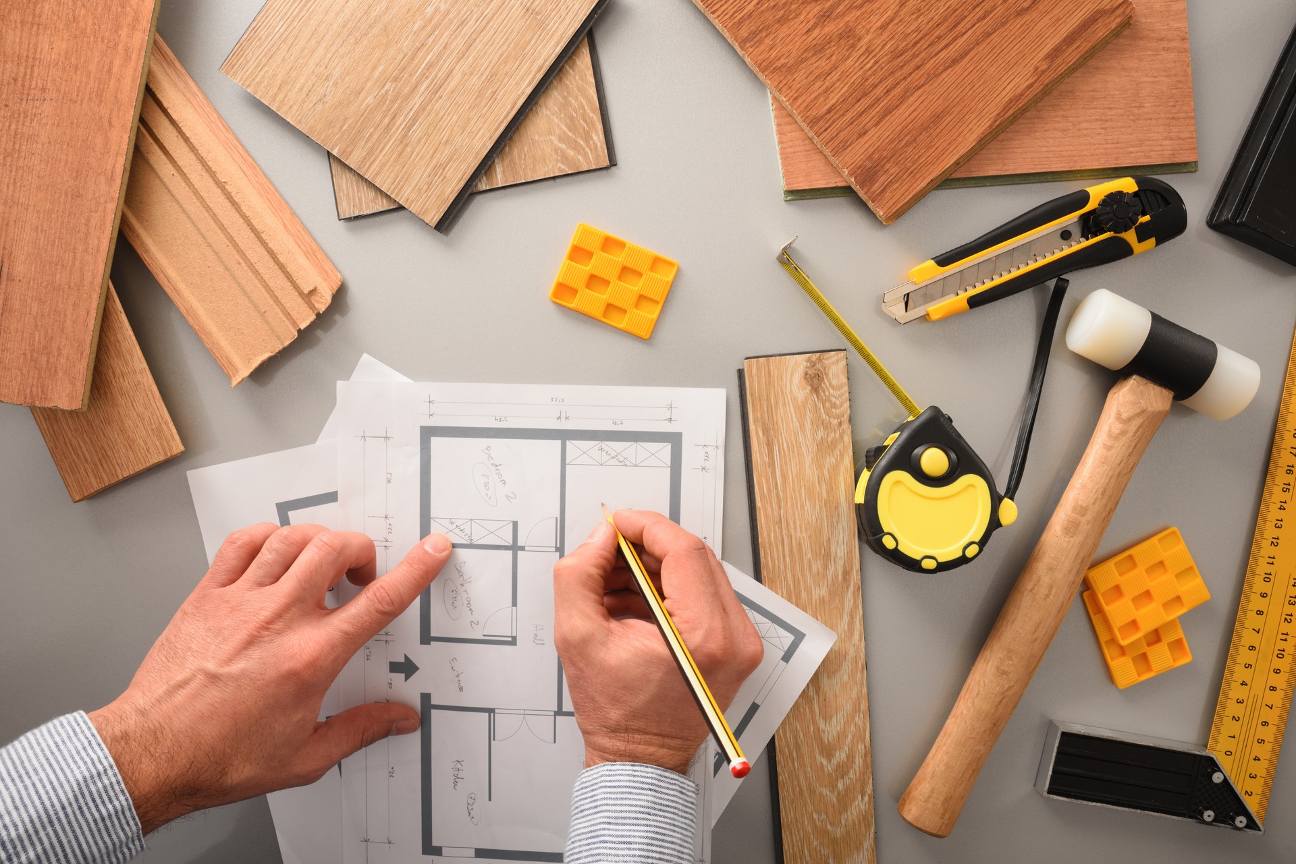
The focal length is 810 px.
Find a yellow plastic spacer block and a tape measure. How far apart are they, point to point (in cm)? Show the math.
Yellow plastic spacer block: pixel (613, 281), depth ≈ 56.1 cm
Tape measure: pixel (931, 467), depth ≈ 51.9 cm
Gap in the image plane ≈ 24.2 cm
Depth gap = 56.1 - 51.9 = 4.2 cm
Distance = √(gap in the image plane² + depth gap²) = √(24.2² + 4.2²) = 24.6 cm
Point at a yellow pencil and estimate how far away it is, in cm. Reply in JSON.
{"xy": [683, 657], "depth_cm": 40.6}
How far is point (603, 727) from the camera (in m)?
0.488
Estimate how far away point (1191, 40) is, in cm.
55.3
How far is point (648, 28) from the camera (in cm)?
55.3
